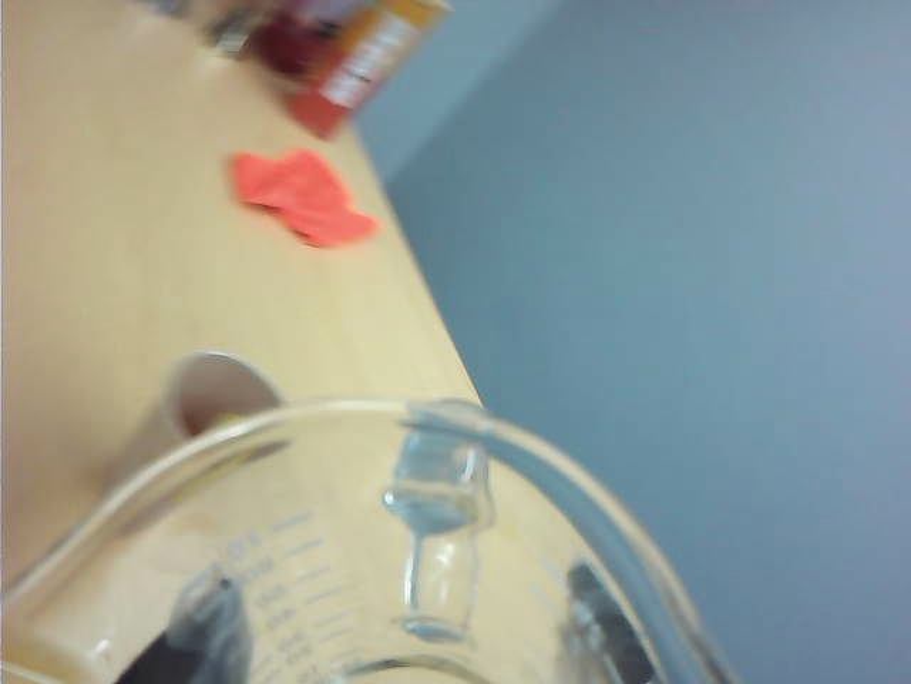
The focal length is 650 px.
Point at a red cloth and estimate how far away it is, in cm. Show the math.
Position in the image: (299, 184)
Edges: (243, 153), (369, 234)
Apparent span = √((369 - 243)² + (234 - 153)²) = 150 px
Physical span ≈ 16.2 cm
Distance = focal length · physical span / apparent span = 650 · 16.2 / 150 = 70.2 cm
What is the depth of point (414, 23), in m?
0.80
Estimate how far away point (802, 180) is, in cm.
151.4
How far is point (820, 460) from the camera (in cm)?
137.5
